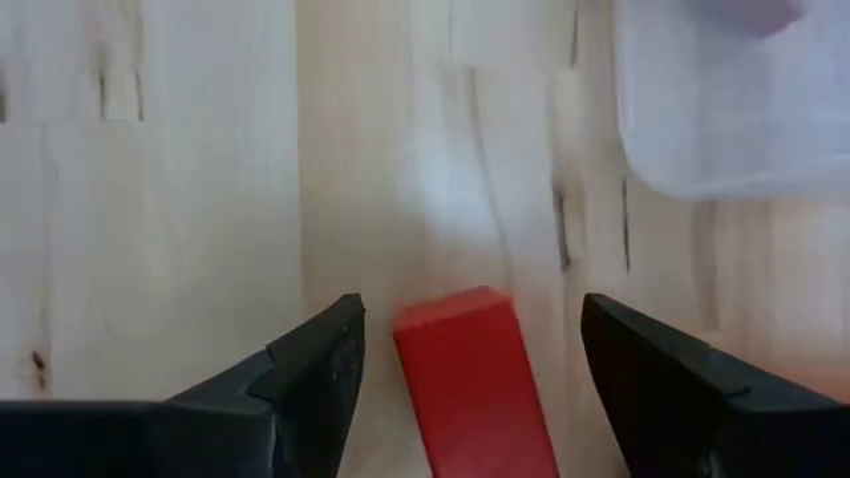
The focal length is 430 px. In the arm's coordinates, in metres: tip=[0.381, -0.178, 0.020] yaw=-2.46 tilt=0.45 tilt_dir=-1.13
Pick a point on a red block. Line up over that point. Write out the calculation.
Red block: at (472, 387)
Spot straight below the gripper: (472, 316)
Offset right in the picture ≈ -0.002 m
Offset up in the picture ≈ -0.017 m
Picture right, in the arm's axes = (cos(yaw), sin(yaw)) = (cos(-2.46), sin(-2.46)) = (-0.777, -0.630)
Picture up, in the arm's axes = (-sin(yaw), cos(yaw)) = (0.630, -0.777)
Move = offset right * picture right + offset up * picture up = -0.002 * (-0.777, -0.630) + (-0.017) * (0.630, -0.777) = (-0.009, 0.014) m
Target = tip + move = (0.381, -0.178) + (-0.009, 0.014) = (0.372, -0.164) m
Length of the move = sqrt((-0.009)^2 + 0.014^2) = 0.017 m
Lined up to begin with (within 0.02 m)? 0.017 < 0.02, so yes
